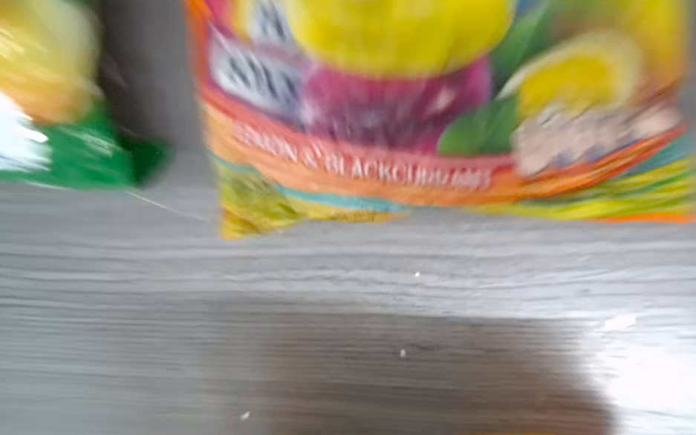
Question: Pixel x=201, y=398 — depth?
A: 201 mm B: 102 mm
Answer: A

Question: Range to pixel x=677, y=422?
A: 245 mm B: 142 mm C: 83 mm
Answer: B

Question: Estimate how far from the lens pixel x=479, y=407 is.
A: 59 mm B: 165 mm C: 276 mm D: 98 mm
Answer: B

